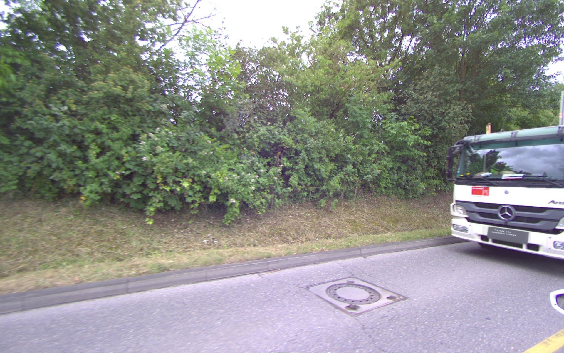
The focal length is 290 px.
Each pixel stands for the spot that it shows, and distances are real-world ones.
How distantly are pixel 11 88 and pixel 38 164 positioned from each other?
4.87 ft

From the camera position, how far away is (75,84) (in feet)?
18.7

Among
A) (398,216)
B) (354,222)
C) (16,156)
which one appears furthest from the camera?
(398,216)

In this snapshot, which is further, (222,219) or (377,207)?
(377,207)

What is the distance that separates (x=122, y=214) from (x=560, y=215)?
320 inches

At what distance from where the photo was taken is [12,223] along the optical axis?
498 centimetres

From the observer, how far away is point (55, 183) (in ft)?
17.8

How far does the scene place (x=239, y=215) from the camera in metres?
6.98

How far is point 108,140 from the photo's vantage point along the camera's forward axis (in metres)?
5.56

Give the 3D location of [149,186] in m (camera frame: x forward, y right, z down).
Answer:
(5.66, -2.63, 0.14)

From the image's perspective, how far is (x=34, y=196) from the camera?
18.3 ft

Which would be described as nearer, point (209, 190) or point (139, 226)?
point (139, 226)

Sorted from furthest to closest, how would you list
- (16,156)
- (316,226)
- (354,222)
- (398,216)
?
(398,216) > (354,222) > (316,226) > (16,156)

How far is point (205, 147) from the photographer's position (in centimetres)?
634

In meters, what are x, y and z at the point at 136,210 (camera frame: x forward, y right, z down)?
(6.09, -3.11, 0.64)

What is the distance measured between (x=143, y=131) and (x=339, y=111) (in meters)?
6.37

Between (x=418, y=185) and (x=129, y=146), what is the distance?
8.77 meters

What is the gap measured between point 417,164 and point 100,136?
9.34 metres

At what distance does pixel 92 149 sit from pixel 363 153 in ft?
24.2

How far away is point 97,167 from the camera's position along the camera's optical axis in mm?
5580

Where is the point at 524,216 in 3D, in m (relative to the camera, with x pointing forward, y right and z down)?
(5.49, 4.56, 0.69)

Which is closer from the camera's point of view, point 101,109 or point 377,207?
point 101,109

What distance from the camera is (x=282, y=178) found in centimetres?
834
